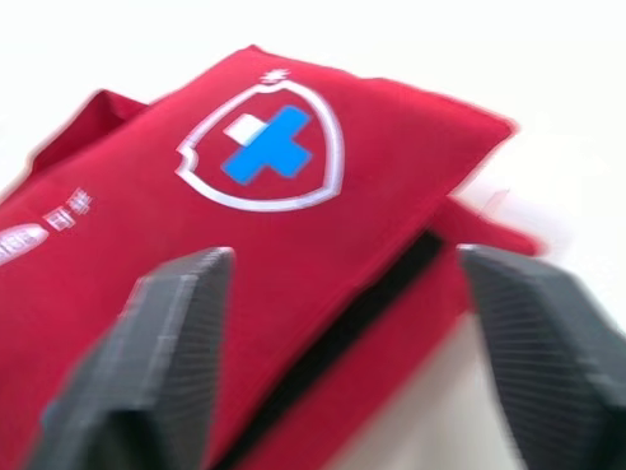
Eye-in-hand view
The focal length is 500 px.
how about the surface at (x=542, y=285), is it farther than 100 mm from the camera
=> no
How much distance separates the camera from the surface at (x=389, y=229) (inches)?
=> 5.6 in
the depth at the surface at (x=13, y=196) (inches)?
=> 8.1 in
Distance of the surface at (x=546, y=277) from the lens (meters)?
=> 0.077 m
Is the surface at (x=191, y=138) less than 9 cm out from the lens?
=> no
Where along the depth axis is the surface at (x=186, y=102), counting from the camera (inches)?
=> 8.1 in
